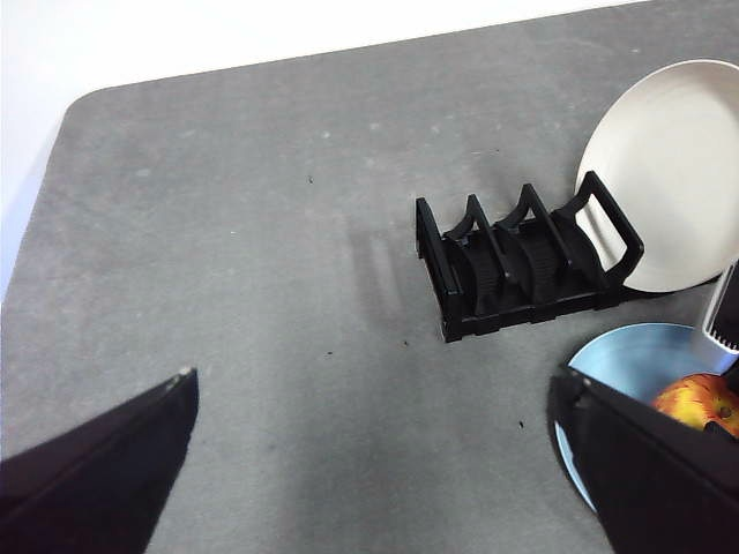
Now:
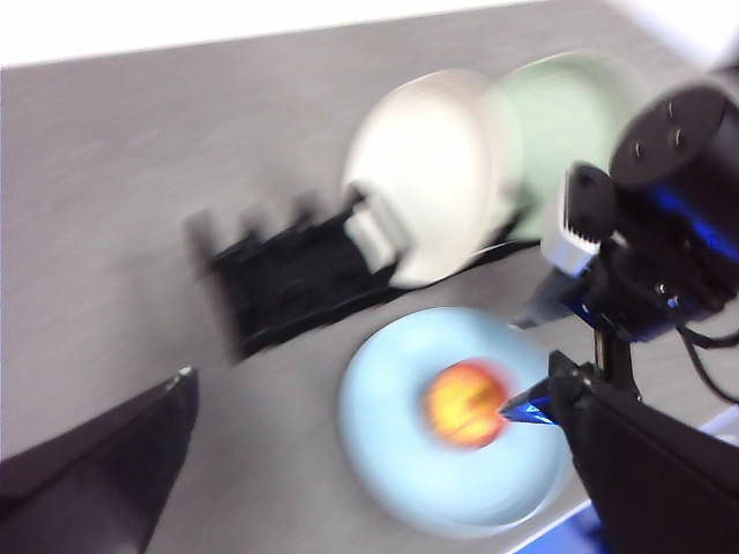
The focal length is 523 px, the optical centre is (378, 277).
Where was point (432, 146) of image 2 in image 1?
[693, 136]
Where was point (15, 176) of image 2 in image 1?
[277, 153]
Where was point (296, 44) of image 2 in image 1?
[535, 31]
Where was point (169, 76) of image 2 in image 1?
[409, 66]
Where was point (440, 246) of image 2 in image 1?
[689, 250]
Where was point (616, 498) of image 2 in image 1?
on the gripper
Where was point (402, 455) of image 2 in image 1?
hidden
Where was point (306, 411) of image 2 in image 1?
[513, 403]
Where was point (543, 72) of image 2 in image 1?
out of view
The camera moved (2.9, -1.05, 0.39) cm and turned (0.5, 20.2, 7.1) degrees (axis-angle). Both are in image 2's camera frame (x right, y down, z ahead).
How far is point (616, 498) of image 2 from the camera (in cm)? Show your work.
In image 1: it moves with the camera, so can't triangulate
Depth by eye ≈ 10.6 cm
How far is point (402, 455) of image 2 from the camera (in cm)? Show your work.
In image 1: hidden, so can't triangulate
Depth by eye ≈ 44.7 cm
